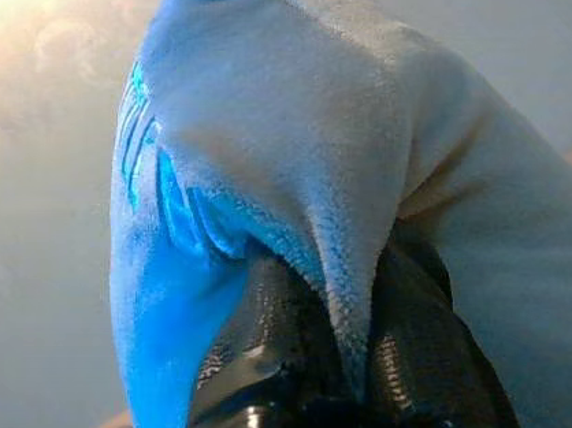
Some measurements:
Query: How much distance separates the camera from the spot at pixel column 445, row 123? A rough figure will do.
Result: Roughly 104 millimetres
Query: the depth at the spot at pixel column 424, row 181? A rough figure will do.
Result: Roughly 103 millimetres
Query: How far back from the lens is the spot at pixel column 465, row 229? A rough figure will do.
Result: Roughly 113 millimetres
